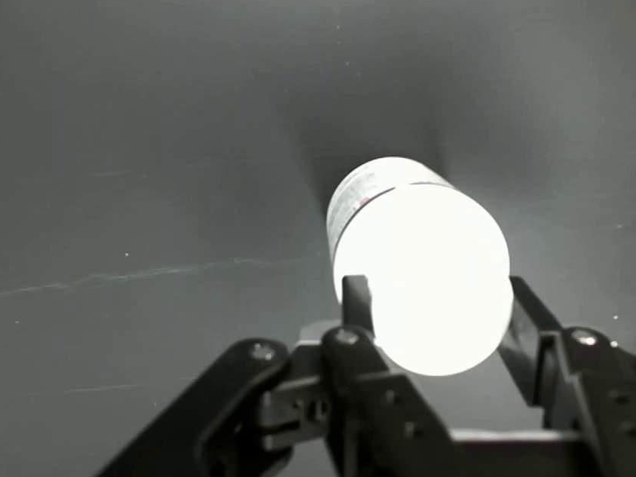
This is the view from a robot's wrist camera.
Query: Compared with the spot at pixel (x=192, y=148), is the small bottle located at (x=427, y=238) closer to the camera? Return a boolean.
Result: true
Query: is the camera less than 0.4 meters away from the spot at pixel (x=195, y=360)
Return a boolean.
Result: true
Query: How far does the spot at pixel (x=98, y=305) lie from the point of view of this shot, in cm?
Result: 28.6 centimeters
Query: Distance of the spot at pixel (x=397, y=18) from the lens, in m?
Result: 0.233 meters
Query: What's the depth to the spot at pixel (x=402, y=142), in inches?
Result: 9.7 inches
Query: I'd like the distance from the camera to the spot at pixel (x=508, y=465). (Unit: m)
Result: 0.088 meters
